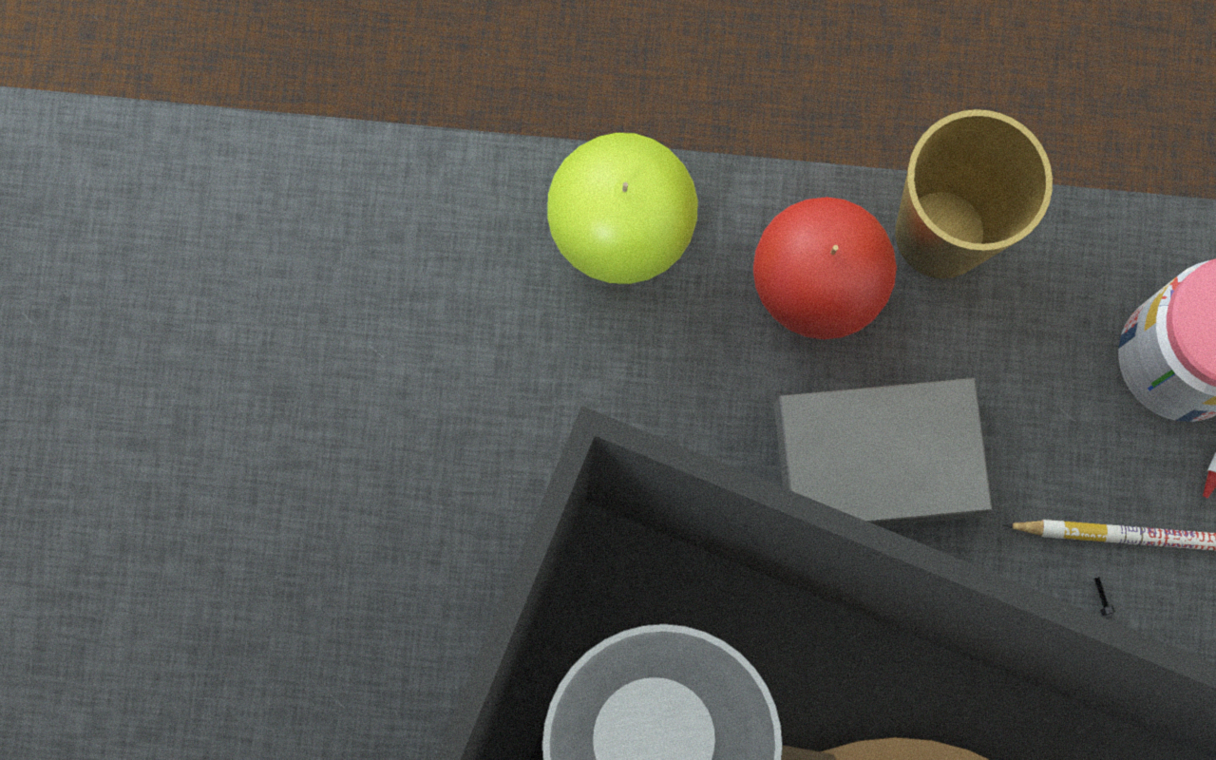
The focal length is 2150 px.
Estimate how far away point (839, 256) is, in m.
1.06
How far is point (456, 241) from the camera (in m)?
1.12
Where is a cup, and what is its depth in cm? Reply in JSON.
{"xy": [971, 192], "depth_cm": 112.1}
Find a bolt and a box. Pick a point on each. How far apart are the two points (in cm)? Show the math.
Bolt: at (1103, 598), depth ≈ 109.5 cm
Box: at (887, 451), depth ≈ 108.2 cm
Offset in the image plane ≈ 13.5 cm
Depth offset = 109.5 - 108.2 = 1.3 cm
Distance = √(offset in the image plane² + depth offset²) = √(13.5² + 1.3²) = 13.6 cm
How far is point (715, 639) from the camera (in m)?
0.97
